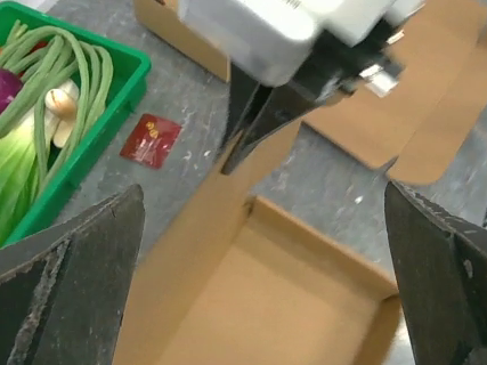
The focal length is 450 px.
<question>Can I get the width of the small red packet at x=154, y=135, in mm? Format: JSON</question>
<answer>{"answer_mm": 57}</answer>
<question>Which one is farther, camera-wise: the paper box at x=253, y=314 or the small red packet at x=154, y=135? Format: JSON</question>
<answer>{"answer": "small red packet"}</answer>
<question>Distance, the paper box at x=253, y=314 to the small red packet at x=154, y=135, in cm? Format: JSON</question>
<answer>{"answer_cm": 26.2}</answer>
